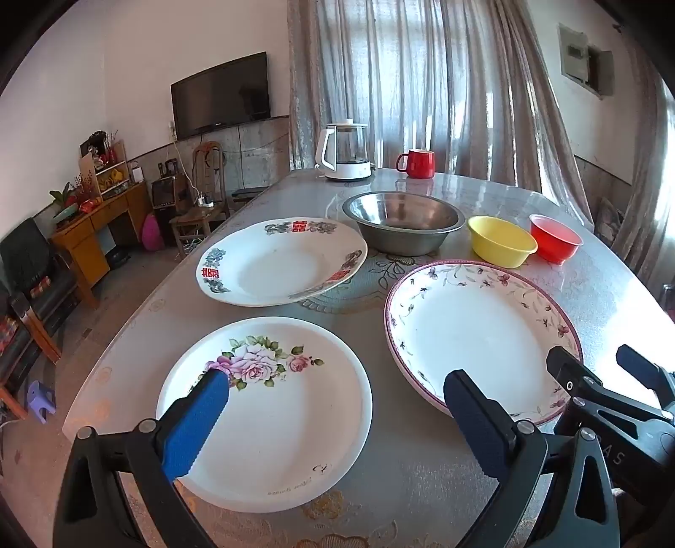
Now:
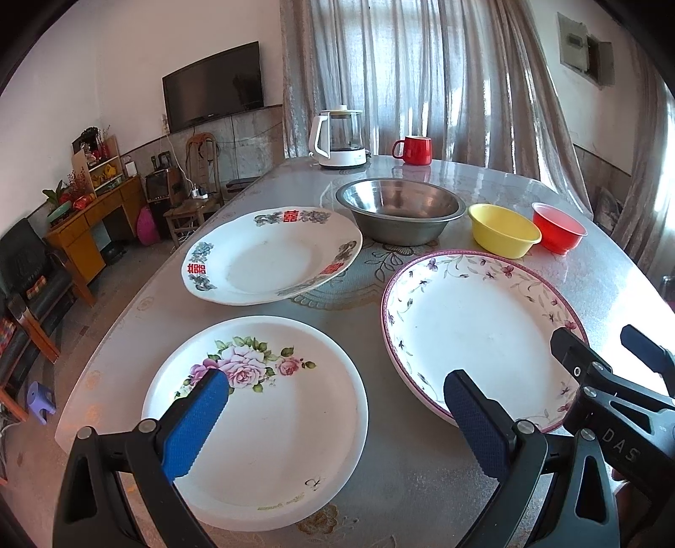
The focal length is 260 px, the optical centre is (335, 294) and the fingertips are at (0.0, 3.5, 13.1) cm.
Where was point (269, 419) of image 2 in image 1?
[279, 412]
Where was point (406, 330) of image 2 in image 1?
[407, 332]
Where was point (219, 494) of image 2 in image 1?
[227, 480]
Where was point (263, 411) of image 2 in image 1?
[273, 404]
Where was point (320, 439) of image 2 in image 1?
[327, 430]
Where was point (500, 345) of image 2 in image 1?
[495, 347]
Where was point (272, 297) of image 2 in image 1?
[282, 300]
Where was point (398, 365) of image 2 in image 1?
[400, 363]
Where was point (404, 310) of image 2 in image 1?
[405, 315]
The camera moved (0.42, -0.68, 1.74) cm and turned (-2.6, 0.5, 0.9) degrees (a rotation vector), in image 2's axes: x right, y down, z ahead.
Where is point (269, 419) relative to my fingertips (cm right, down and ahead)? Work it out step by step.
Same point in image 1: (279, 412)
Lens distortion: too large to triangulate
Depth: about 15.5 cm
Right of the camera: about -4.4 cm
Down from the camera: about 8.3 cm
Offset = (right, down, depth) - fingertips = (-4.4, 8.3, 15.5) - (0.0, 3.5, 13.1) = (-4.4, 4.8, 2.4) cm
Is that point where the fingertips would close? no
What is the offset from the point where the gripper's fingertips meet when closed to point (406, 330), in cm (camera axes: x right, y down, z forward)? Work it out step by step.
Same point in image 1: (407, 332)
Lens distortion: small
Without the rotation = (407, 332) rotated by (2.6, -0.5, -0.9) degrees = (405, 319)
Disparity in y = 319 - 330 = -11 px
Pixels from centre = 319 - 294 = 25 px
Depth = (focal length * move down - pixels from centre * move ahead) / disparity = (260 * (-0.68) - 25 * 1.74) / (-11) = (-176.8 - 43.5) / (-11) = -220.3 / (-11) = 20.0 cm
Right of the camera = (x - centre x) * depth / focal length = (406 - 335) * 20.0 / 260 = 5.5 cm
Down from the camera = (y - centre y) * depth / focal length = (330 - 294) * 20.0 / 260 = 2.8 cm
Offset = (right, down, depth) - fingertips = (5.5, 2.8, 20.0) - (0.0, 3.5, 13.1) = (5.5, -0.7, 6.9) cm
Is that point where the fingertips would close? no
